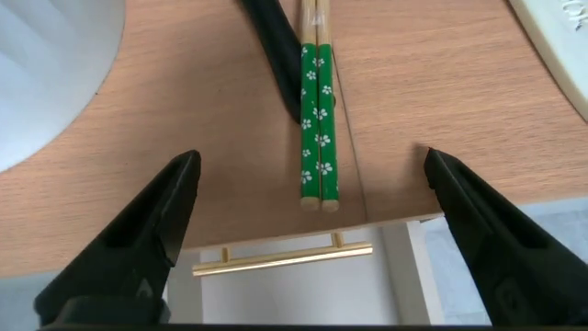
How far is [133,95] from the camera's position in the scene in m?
0.165

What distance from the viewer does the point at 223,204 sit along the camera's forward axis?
5.91 inches

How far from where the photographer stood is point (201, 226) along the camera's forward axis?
0.148 meters

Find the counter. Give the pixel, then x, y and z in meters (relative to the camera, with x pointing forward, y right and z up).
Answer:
(184,138), at (0.159, -0.058, 0.014)

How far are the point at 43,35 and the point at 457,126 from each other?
7.43 inches

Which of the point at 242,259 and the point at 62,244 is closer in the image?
the point at 62,244

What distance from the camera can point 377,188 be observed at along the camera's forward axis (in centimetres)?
14.9

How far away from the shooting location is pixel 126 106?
0.163 meters

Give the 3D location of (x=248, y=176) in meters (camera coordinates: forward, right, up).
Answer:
(0.153, -0.023, -0.006)

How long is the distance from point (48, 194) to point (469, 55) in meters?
0.237

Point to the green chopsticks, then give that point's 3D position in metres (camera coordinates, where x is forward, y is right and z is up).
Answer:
(320,119), at (0.141, 0.013, 0.021)

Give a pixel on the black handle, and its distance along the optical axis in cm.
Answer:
(271,46), 16.0 cm

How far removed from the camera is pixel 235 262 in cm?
26.0

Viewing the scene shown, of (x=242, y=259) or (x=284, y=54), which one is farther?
(x=242, y=259)

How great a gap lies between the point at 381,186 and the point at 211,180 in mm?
86

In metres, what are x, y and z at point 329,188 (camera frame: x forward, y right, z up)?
(0.130, 0.016, -0.010)

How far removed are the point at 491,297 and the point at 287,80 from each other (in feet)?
0.404

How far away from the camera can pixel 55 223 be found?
0.497 ft

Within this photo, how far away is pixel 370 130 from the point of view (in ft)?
0.512

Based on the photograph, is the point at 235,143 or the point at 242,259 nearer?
the point at 235,143
